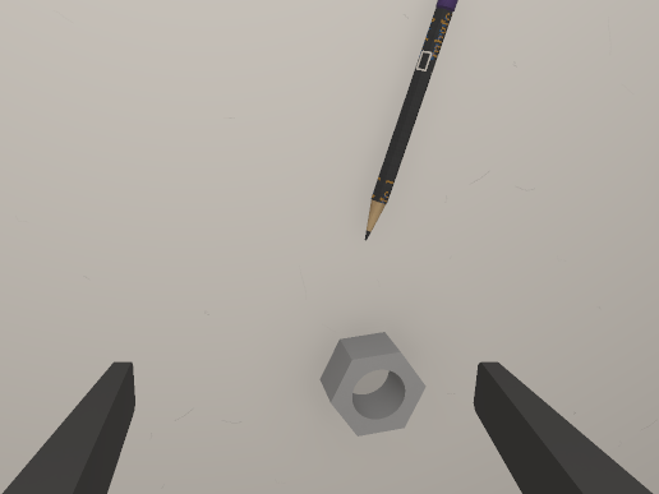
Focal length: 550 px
From the fingertips, the distance to the nut near [379, 402] comes to 16.1 centimeters.
Straight-line range from the fingertips to the pencil near [413, 100]: 15.2 centimeters.
Counting only the direction the gripper points, point [367, 151] is ahead of the jaw tips by 13.7 centimeters.
Measured from the camera, point [199, 81] is 22.6 centimeters away.
For the fingers to line up with point [199, 81], the hand should shift 3.4 centimeters to the left.
To be in line with point [367, 151], the fingertips should slide 3.8 centimeters to the right.
